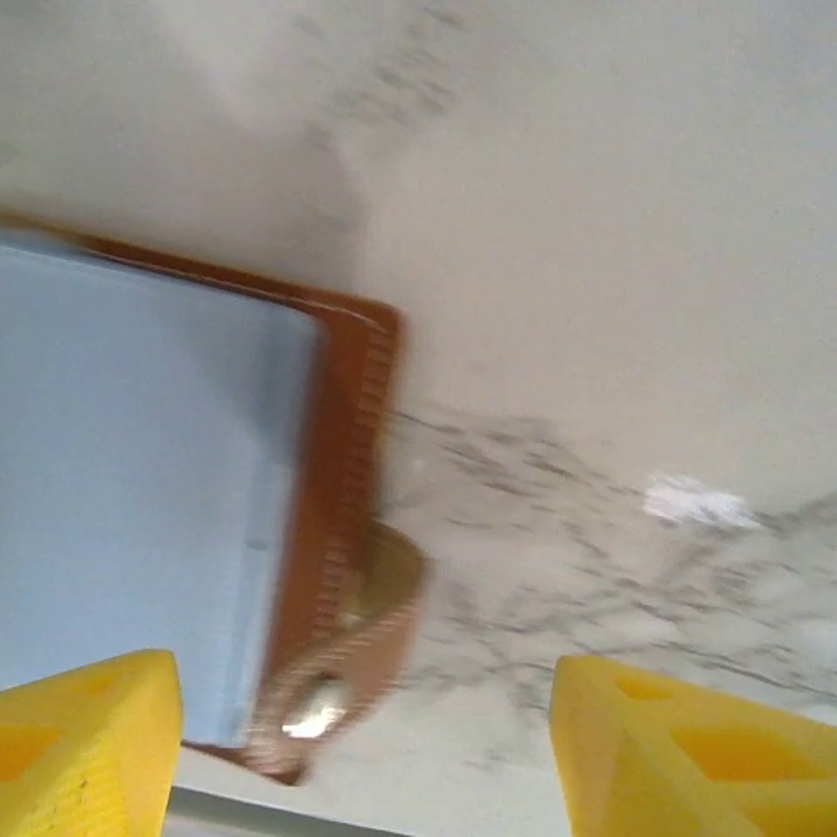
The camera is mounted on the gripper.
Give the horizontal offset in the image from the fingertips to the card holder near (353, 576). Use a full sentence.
Seen from the wrist camera, the card holder near (353, 576) is offset from the fingertips by 0.3 centimetres left.
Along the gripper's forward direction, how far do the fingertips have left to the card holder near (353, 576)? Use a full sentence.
Moving straight along its axis, the tool tip reaches the level of the card holder near (353, 576) after 3.8 centimetres.
